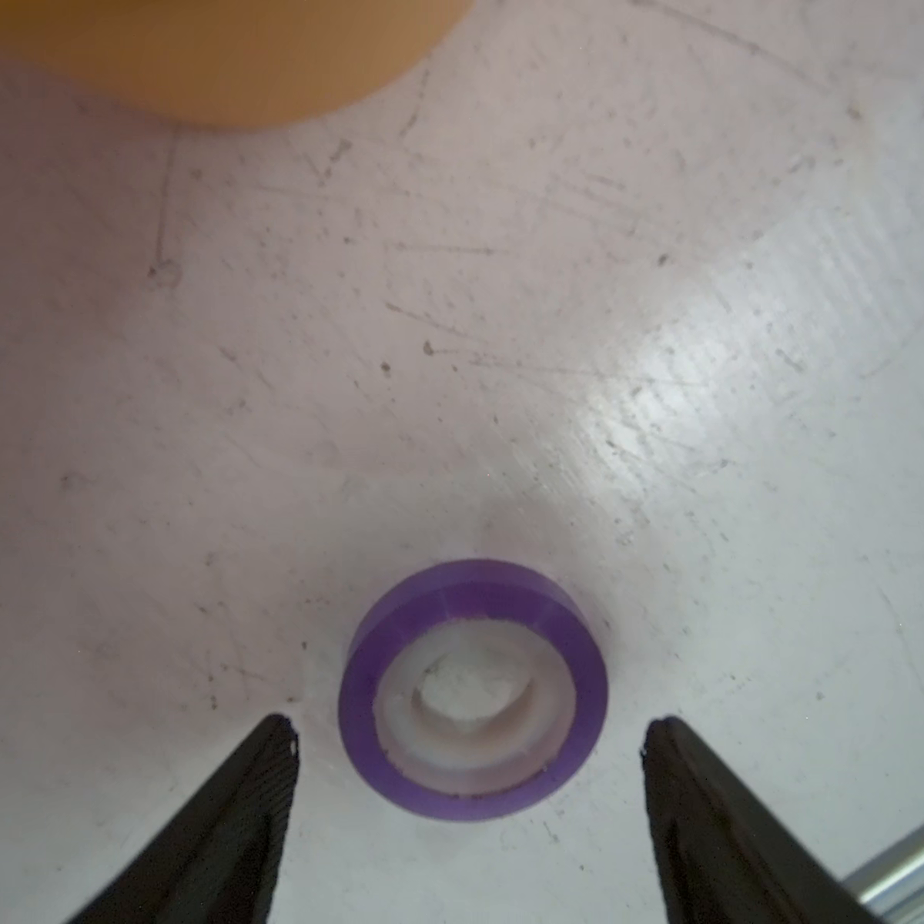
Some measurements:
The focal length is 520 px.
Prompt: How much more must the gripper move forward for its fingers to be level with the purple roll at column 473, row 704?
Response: 1.3 centimeters.

